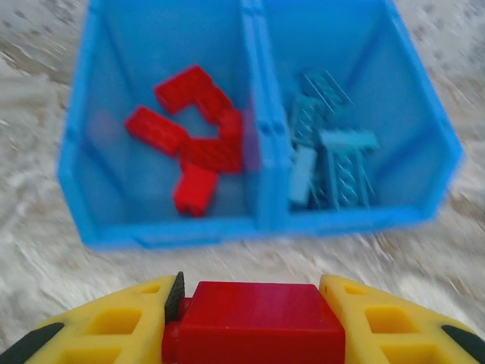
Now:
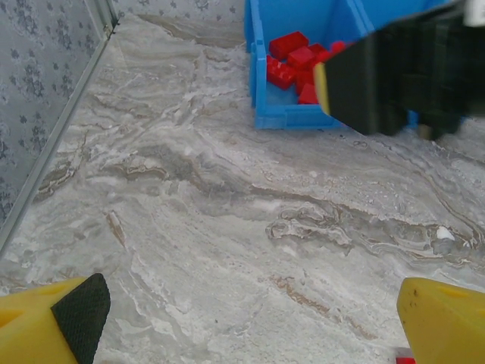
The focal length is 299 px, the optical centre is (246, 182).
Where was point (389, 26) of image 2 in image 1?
moved
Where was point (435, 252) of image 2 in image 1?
out of view
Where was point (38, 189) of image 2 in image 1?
out of view
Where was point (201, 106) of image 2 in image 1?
[34, 197]
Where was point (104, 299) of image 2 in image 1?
on the gripper
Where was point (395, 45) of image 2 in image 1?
moved
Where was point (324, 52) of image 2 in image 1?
[228, 104]
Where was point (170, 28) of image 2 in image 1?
[14, 54]
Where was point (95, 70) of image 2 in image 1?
out of view
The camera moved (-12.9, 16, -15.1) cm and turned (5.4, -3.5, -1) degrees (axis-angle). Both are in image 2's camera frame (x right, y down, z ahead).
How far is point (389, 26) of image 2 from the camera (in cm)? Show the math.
Match in image 1: it moved, so can't triangulate
Depth by eye ≈ 14.9 cm
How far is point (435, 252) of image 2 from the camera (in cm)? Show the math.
Match in image 1: out of view, so can't triangulate
Depth by eye ≈ 35.9 cm
